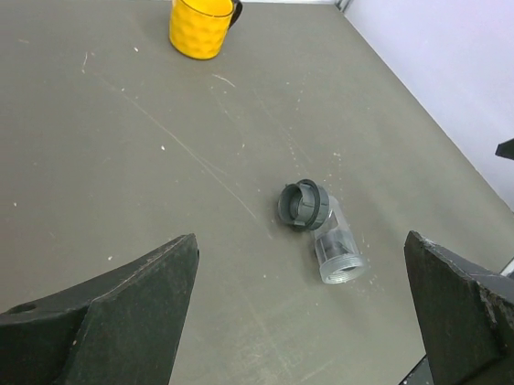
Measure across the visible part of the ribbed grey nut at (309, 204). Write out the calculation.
Actual size ≈ 6.5 cm
Endpoints: (278, 204), (328, 204)
Apparent size = 328 − 278 = 50 px
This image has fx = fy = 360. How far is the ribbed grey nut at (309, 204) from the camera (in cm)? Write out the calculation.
Depth = focal length × actual size ÷ apparent size = 360 × 6.5 ÷ 50 = 46.8 cm
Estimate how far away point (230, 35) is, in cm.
65.2
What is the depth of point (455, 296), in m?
0.099
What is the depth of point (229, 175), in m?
0.486
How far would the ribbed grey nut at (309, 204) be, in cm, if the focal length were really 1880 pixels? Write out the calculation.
Depth = focal length × actual size ÷ apparent size = 1880 × 6.5 ÷ 50 = 244.4 cm
